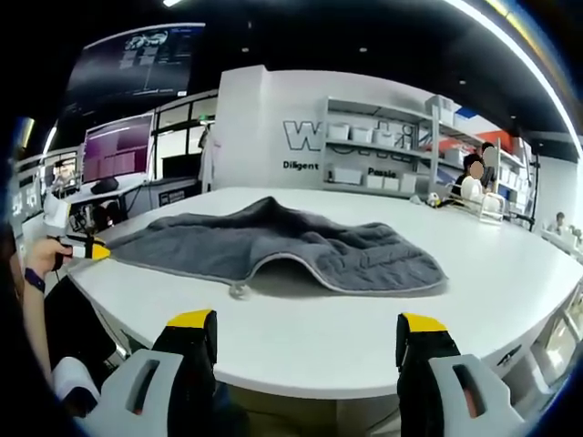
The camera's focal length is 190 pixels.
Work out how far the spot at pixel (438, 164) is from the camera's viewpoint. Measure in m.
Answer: 2.448 m
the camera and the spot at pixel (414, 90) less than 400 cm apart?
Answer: yes
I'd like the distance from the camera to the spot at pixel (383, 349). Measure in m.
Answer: 0.147 m
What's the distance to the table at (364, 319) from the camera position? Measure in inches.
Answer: 7.5 in
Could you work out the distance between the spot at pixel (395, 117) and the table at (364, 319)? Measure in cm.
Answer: 313.2 cm
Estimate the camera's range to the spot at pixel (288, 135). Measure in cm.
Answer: 271.8 cm
